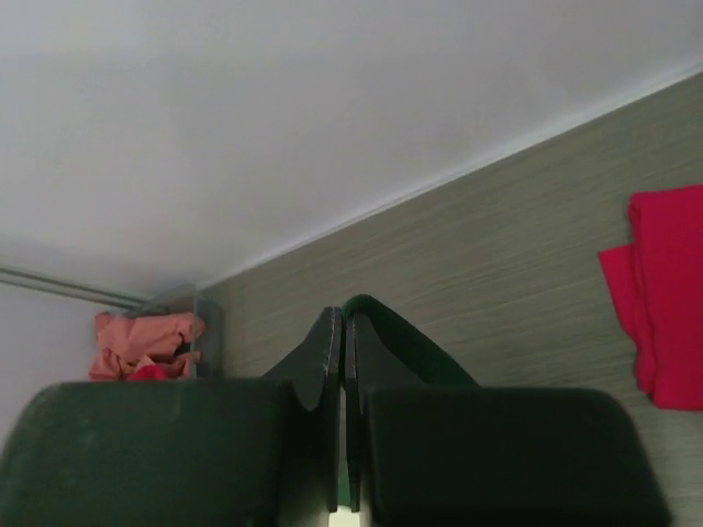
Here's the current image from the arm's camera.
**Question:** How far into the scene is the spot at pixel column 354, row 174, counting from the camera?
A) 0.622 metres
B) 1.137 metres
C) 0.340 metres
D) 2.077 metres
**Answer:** A

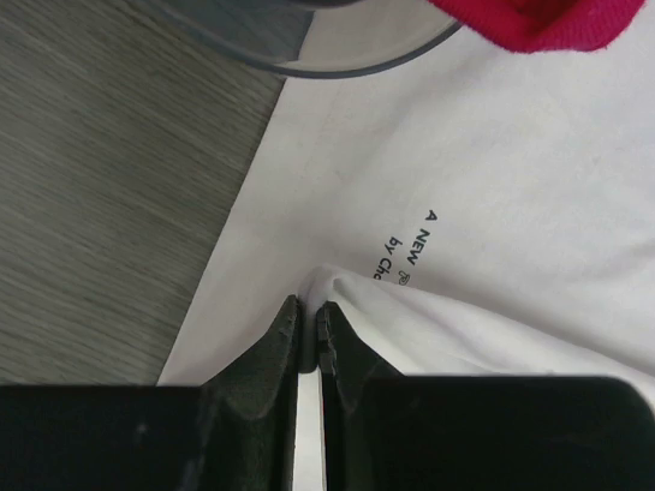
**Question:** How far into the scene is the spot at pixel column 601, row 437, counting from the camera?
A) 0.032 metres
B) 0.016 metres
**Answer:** A

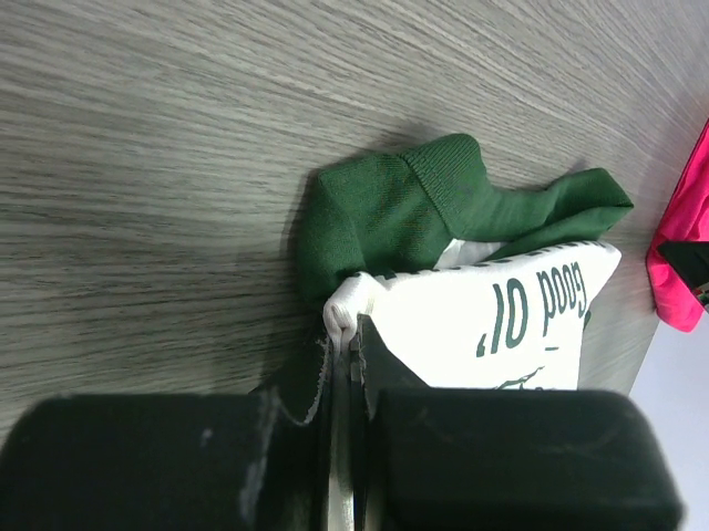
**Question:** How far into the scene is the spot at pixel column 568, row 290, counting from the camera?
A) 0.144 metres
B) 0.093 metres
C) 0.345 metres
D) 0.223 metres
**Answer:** D

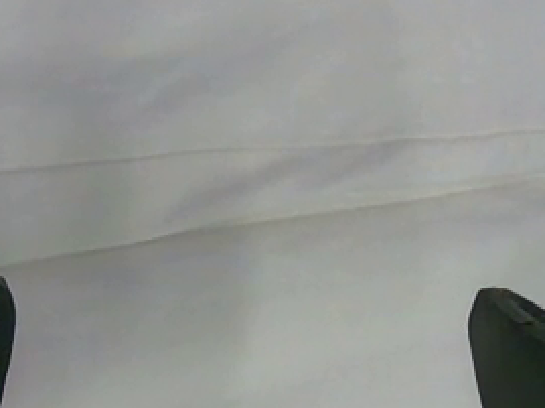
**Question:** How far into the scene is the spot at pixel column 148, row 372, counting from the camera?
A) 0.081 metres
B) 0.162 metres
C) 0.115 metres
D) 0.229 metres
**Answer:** D

